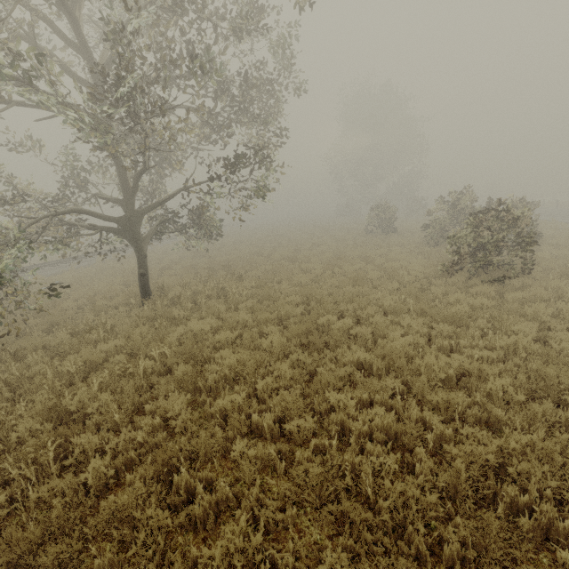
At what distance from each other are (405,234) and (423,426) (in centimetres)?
2100

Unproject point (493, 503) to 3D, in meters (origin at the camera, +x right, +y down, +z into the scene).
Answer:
(2.58, 2.70, 3.50)

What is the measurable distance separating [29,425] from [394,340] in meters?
7.37

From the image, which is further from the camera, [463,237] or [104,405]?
[463,237]

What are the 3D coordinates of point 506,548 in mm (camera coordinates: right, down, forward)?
(2228, 2648, 2857)

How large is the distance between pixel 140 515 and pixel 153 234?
1081 centimetres

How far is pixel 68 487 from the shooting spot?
13.4 ft

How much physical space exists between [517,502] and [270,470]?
3071 millimetres

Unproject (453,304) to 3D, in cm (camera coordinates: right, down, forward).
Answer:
(519, 61, 872)

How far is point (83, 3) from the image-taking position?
8.88 m

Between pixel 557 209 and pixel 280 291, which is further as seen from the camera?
pixel 557 209

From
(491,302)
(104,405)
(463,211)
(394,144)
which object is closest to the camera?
(104,405)

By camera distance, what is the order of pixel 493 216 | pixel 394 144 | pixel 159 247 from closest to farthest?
pixel 493 216, pixel 159 247, pixel 394 144

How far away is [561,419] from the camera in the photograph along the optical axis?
4.42 meters

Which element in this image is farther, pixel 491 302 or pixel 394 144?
pixel 394 144

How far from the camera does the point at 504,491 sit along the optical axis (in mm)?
3371

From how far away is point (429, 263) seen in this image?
12.9 metres

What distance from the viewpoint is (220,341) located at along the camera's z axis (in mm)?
7574

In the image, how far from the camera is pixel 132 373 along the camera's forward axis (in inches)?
257

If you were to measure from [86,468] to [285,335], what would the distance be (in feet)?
15.9

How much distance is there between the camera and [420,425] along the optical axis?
4.61 m

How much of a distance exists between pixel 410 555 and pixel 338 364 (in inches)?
137
